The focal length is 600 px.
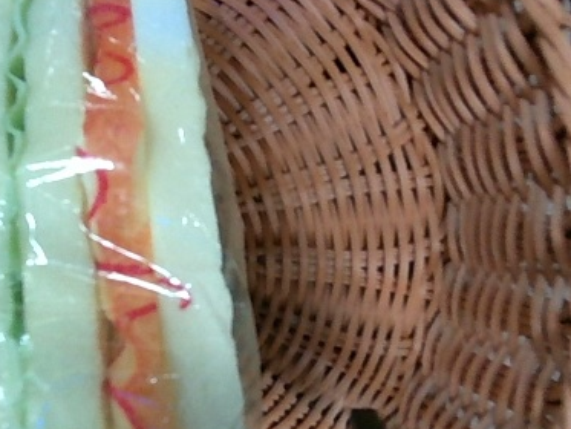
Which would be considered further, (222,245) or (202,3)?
(202,3)

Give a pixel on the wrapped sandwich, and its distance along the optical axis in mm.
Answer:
(141, 245), 103 mm

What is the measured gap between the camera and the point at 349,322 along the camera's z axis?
181 millimetres

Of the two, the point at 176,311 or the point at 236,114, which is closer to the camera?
the point at 176,311

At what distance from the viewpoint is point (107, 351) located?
98 millimetres

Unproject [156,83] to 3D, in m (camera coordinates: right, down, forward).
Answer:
(-0.024, -0.024, 0.110)

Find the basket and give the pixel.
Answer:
[447,167]

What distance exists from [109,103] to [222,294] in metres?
0.040

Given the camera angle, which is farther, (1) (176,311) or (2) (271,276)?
(2) (271,276)

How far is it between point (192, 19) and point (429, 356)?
0.117 m

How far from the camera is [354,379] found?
0.601 feet

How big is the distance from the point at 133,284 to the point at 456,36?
3.92 inches

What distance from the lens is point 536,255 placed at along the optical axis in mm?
142

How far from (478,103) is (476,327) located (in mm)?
60

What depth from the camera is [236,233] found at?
14.5 cm

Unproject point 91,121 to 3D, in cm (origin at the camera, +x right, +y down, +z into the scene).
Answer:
(-3.5, -1.7, 10.7)

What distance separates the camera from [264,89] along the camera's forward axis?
17.4 centimetres

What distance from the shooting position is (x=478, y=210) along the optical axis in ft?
0.528

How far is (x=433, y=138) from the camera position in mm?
172
